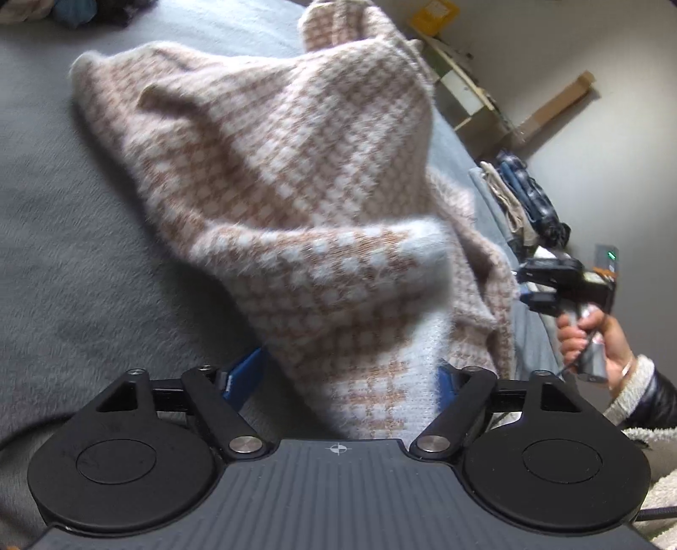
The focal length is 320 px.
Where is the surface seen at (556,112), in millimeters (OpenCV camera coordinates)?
(1222, -942, 1310)

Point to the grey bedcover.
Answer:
[64, 237]

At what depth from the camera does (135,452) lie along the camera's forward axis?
0.050m

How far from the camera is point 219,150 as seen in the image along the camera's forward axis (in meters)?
0.154

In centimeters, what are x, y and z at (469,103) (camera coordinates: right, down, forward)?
(63.2, -86.2, 129.6)

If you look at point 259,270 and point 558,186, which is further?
point 558,186

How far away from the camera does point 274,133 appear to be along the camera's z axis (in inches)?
6.45

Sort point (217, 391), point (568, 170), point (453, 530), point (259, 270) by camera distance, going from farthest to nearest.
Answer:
point (568, 170) > point (259, 270) > point (217, 391) > point (453, 530)

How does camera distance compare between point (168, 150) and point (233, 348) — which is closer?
point (168, 150)

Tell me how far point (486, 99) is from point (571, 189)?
729 mm

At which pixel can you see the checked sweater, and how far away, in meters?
(296, 203), 0.163 meters

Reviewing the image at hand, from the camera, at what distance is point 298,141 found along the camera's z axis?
166mm

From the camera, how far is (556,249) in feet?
2.324

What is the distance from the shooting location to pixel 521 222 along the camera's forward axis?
660mm

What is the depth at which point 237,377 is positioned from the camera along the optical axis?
0.343ft

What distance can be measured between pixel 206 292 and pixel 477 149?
1.861 m

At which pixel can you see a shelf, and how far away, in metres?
[461,89], 1.295 metres

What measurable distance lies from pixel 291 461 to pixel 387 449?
21mm

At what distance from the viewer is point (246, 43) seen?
0.345 m

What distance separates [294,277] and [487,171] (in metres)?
0.755
